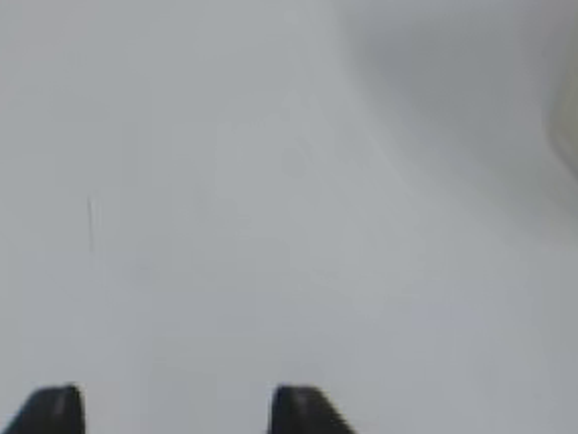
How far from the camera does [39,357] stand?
0.40 meters

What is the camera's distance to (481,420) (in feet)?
1.34

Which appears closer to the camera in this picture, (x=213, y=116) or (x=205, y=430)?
(x=205, y=430)

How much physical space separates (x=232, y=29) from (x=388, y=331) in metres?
0.21

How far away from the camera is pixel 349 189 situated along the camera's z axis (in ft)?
1.59

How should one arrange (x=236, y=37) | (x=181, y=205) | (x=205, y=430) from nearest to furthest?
(x=205, y=430)
(x=181, y=205)
(x=236, y=37)

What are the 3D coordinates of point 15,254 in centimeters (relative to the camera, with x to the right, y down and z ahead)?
(-12.3, 1.7, 43.8)

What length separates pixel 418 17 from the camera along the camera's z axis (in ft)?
1.90

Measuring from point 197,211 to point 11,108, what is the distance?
0.392 ft

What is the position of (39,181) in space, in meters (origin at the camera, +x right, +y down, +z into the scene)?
(-0.119, -0.017, 0.468)

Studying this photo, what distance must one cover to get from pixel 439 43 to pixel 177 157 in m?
0.17

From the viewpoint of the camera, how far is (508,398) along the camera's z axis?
0.41 m

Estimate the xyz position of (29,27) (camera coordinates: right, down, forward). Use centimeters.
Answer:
(-14.6, -10.7, 54.8)

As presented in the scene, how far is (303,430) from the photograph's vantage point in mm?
105

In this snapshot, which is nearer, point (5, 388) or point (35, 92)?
point (5, 388)

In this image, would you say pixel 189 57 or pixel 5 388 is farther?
pixel 189 57

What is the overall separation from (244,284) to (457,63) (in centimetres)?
19.5

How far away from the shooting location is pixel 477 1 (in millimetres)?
594

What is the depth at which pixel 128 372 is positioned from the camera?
40.3 centimetres

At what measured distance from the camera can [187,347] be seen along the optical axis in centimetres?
41.4

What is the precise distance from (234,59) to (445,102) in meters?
0.11

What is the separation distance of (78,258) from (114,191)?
4.4 centimetres

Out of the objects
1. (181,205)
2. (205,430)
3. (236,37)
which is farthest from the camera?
(236,37)
